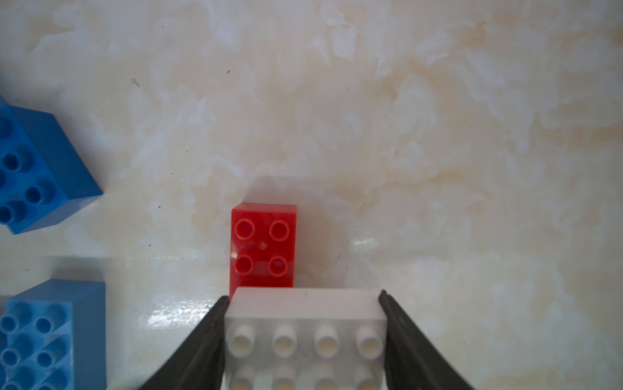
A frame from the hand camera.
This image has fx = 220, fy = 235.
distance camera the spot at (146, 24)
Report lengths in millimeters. I'd say 116 mm.
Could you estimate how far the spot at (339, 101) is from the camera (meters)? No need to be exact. 0.12 m from the camera.
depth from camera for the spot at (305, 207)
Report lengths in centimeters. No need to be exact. It's roughly 13 cm from the lens.
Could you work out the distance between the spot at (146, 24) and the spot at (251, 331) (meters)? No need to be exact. ~0.15 m
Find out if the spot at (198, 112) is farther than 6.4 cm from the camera Yes.
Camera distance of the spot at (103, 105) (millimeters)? Its depth is about 118 mm.
